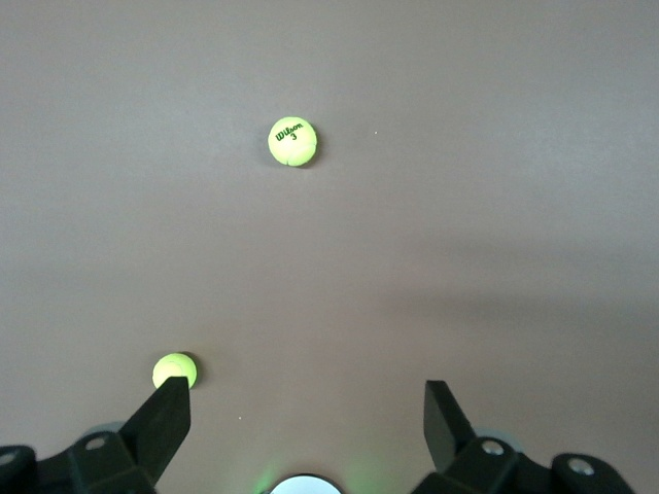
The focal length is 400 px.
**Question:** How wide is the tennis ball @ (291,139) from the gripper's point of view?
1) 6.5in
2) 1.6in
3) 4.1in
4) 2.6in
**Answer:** 4

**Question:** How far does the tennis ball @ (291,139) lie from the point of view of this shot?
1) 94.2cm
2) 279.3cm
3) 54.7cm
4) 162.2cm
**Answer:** 3

